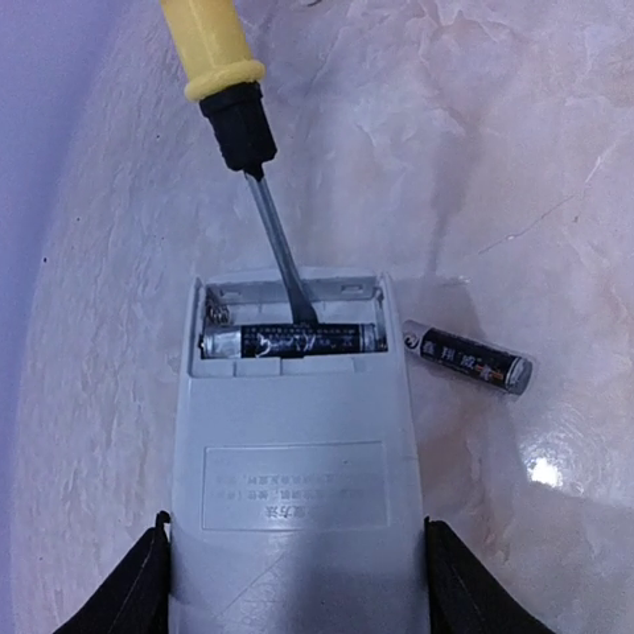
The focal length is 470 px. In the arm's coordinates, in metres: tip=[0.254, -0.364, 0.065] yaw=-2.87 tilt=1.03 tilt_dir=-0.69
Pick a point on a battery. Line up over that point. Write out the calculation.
Battery: at (506, 370)
Spot straight below the gripper: (295, 548)
Offset right in the picture ≈ 0.036 m
Offset up in the picture ≈ 0.040 m
Picture right, in the arm's axes = (cos(yaw), sin(yaw)) = (cos(-2.87), sin(-2.87)) = (-0.963, -0.268)
Picture up, in the arm's axes = (-sin(yaw), cos(yaw)) = (0.268, -0.963)
Move = offset right · picture right + offset up · picture up = 0.036 · (-0.963, -0.268) + 0.040 · (0.268, -0.963) = (-0.024, -0.048) m
Target = tip + move = (0.254, -0.364) + (-0.024, -0.048) = (0.230, -0.412) m
Length of the move = √((-0.024)² + (-0.048)²) = 0.054 m
Already lined up (within 0.02 m)? 0.054 ≥ 0.02, so no
